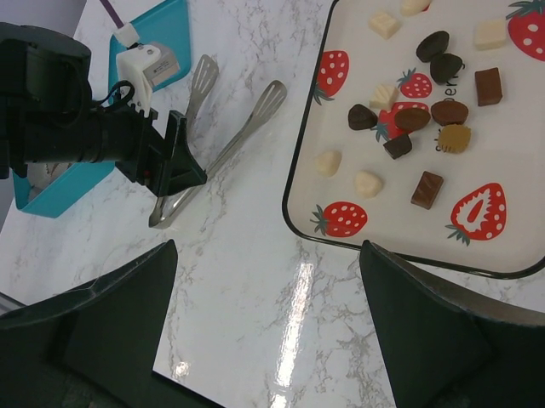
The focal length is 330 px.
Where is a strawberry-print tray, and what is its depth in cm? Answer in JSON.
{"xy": [483, 229], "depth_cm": 31.9}
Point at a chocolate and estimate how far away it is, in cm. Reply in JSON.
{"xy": [427, 191], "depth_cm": 33.6}
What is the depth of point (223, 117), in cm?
49.9
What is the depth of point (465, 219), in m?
0.327
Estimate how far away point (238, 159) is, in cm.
46.8
